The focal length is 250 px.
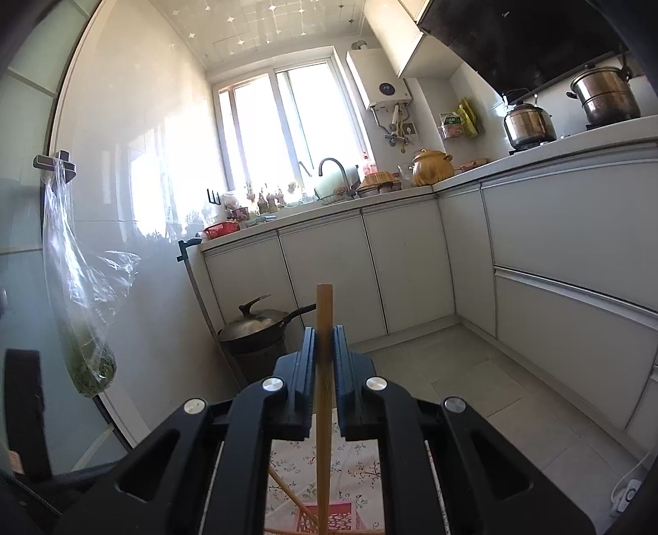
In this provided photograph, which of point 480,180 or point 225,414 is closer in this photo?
point 225,414

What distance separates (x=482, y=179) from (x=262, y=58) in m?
1.940

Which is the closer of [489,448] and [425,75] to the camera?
[489,448]

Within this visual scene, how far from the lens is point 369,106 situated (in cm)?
147.8

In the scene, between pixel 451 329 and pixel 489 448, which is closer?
pixel 489 448

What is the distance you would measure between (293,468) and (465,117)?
70.91 inches

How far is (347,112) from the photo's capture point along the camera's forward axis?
1669 millimetres

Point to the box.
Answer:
[334, 521]

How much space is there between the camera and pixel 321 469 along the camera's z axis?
0.364 feet

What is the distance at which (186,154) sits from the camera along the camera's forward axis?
1129mm

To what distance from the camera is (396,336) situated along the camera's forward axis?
126.5 centimetres

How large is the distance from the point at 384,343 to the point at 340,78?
6.549ft

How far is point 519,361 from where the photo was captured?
2.427 feet

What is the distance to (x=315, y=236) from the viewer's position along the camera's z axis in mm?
1165

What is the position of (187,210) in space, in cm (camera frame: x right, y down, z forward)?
(-67.2, -30.2, 109.2)

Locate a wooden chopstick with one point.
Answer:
(324, 395)

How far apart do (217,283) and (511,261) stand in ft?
4.169

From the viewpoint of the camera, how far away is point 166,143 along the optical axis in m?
0.915

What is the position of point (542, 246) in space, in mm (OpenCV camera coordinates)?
(629, -74, 528)
